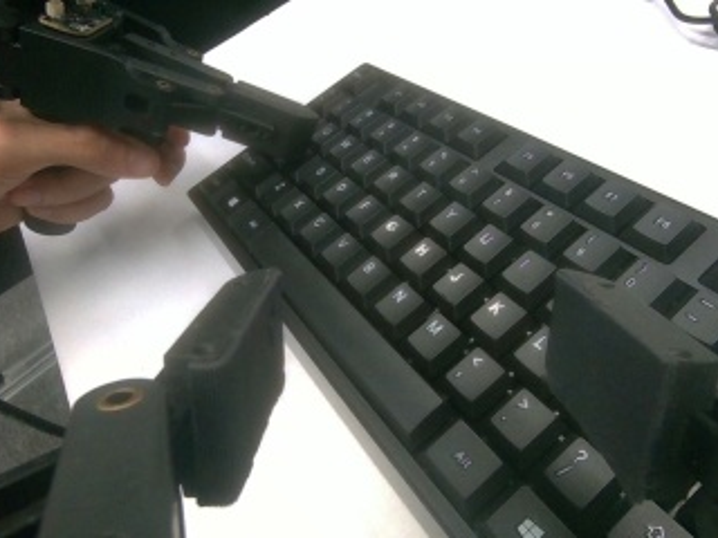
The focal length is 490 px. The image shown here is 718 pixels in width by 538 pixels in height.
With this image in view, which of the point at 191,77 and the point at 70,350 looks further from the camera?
the point at 70,350

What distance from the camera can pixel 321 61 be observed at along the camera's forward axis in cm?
34.2

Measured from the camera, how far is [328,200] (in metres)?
0.216

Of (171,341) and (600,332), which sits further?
(171,341)

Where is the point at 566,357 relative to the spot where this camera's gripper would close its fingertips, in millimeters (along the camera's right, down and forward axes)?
(26, 10, -24)

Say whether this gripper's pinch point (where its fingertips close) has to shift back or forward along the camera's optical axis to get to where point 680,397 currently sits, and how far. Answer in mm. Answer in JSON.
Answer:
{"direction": "back", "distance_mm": 47}

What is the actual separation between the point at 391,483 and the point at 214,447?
10.1 centimetres

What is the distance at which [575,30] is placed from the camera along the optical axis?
0.898ft

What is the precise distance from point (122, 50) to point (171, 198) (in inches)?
3.89

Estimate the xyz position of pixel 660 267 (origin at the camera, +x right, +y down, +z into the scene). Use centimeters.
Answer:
(9.2, 0.0, 14.5)

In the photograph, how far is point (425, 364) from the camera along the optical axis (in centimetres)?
15.5

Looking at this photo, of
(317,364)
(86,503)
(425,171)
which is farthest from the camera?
(425,171)

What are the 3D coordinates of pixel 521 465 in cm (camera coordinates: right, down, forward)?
(4.3, 5.2, 12.8)

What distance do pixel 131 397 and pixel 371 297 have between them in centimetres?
11.7

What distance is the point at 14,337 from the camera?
50.27 inches

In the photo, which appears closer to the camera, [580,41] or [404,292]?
[404,292]

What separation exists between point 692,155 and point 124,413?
0.223 metres

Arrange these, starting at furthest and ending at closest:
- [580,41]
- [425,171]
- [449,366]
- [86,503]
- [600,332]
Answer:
1. [580,41]
2. [425,171]
3. [449,366]
4. [600,332]
5. [86,503]

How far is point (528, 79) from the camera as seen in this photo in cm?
26.0

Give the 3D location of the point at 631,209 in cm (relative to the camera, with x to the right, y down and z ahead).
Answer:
(9.3, -2.0, 16.3)

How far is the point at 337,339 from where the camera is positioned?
17.3 cm

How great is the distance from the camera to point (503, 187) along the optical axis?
186 mm

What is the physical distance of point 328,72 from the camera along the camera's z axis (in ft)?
1.084

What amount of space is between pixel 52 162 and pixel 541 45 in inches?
10.19

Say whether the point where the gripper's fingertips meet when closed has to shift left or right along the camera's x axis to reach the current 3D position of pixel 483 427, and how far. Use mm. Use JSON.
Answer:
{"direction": "right", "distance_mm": 24}

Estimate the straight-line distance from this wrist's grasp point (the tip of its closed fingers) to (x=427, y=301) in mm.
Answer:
59

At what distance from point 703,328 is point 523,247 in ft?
0.194
